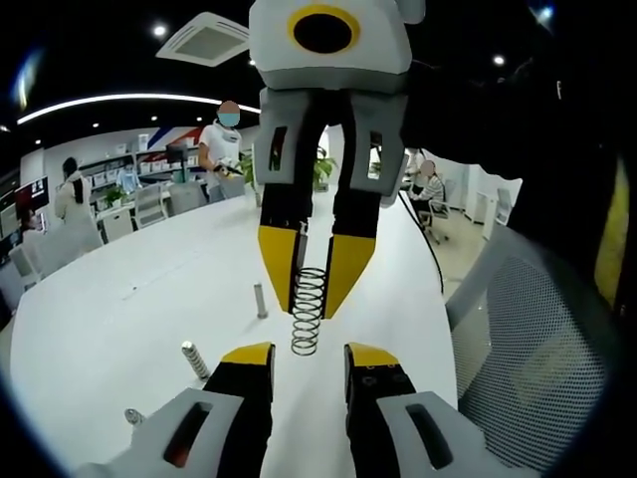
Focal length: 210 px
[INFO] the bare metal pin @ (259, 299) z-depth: 11.1 inches.
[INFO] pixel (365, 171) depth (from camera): 3.8 inches.
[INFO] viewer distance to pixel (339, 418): 5.9 inches.
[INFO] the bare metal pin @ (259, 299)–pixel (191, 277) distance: 8.6 inches.
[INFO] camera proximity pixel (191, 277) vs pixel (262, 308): Pixel (262, 308).
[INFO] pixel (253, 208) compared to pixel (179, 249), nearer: Pixel (179, 249).
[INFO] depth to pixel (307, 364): 8.5 inches.
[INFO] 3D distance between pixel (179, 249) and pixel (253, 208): 20.5 inches.
